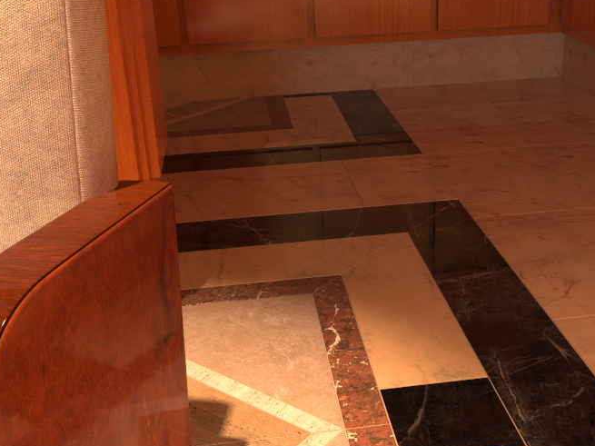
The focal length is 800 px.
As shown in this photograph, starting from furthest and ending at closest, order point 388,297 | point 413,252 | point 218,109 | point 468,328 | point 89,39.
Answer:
point 218,109, point 413,252, point 388,297, point 468,328, point 89,39

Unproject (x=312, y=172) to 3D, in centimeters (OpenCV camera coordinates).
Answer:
(6, -19, 304)

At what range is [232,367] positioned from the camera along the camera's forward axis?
1.86 metres

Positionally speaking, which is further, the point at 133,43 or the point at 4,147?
the point at 133,43

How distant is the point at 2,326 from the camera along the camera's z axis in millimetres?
913

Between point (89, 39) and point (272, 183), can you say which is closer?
point (89, 39)

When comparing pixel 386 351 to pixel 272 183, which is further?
pixel 272 183

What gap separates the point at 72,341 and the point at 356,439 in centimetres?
73

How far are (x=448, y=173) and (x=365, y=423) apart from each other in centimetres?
151

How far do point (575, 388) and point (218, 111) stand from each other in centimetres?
258

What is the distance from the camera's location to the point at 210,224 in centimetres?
263

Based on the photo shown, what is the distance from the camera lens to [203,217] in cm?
269

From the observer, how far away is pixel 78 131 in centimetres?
124

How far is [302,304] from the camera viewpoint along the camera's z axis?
211 centimetres

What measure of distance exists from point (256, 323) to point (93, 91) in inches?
36.5

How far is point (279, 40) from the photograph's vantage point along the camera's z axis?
4.02 metres

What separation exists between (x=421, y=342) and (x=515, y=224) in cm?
77

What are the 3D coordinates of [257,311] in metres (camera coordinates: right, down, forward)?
(-0.10, 0.23, 2.09)

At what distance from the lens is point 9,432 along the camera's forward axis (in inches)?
36.5

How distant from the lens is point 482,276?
2.19 m

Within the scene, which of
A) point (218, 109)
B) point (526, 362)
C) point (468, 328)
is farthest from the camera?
point (218, 109)

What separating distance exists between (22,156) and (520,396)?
110cm

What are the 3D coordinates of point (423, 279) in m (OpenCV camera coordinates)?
(0.35, 0.15, 2.20)
